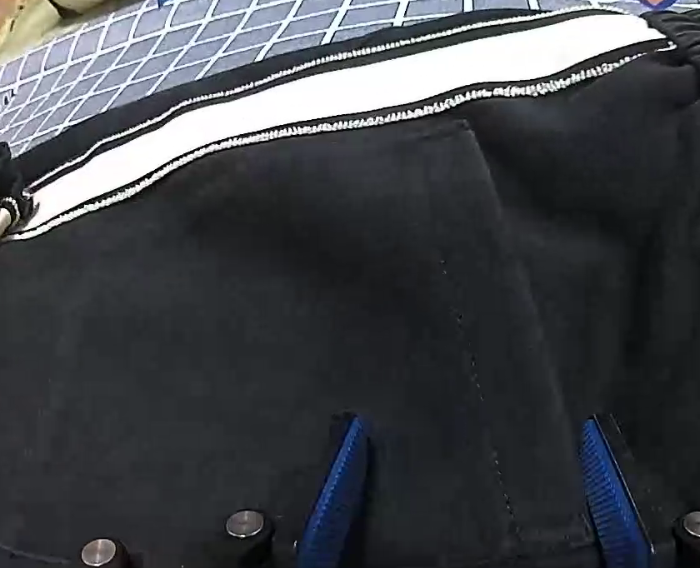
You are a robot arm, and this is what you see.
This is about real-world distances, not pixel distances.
the spot at column 206, row 341 → the spot at column 689, row 256 length:
146mm
farther from lens, the spot at column 689, row 256 or the spot at column 192, row 172:
the spot at column 192, row 172
true distance the spot at column 186, row 312 to the spot at column 544, row 458:
122mm
the spot at column 544, row 458 distance from lens:
109mm
farther from viewpoint the spot at column 487, row 534 vs the spot at column 246, row 69:
the spot at column 246, row 69
